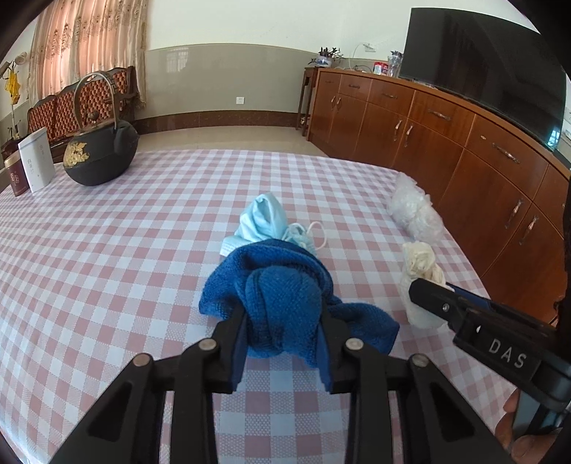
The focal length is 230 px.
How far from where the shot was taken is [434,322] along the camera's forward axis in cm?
12.8

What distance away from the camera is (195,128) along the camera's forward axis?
2138mm

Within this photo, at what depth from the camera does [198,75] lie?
1767mm

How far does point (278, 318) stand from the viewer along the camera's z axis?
9.3 cm

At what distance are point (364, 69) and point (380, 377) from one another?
7.080 ft

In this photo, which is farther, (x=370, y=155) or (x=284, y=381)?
(x=370, y=155)

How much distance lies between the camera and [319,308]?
0.10 m

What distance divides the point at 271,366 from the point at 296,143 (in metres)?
2.06

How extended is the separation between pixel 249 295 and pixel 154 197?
229mm

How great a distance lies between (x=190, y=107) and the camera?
198.3 centimetres

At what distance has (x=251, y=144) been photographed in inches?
71.00

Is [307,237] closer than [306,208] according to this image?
Yes

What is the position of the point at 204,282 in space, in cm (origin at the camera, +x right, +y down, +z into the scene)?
(-6.5, 3.9, 16.6)

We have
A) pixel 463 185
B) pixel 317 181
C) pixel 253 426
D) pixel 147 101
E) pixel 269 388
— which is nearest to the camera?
pixel 253 426

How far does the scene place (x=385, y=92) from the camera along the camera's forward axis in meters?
1.04

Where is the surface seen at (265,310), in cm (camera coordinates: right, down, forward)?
(-0.9, 3.5, 9.5)

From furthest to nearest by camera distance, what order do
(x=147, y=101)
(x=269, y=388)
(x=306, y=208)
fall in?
(x=147, y=101) → (x=306, y=208) → (x=269, y=388)

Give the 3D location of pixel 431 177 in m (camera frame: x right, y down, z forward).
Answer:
(0.698, -0.272, 0.881)

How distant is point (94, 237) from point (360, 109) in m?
1.56

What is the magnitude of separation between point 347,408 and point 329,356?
75 mm

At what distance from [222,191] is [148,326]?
0.19m

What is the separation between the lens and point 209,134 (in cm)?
194.6

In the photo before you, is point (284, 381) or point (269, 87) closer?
point (284, 381)
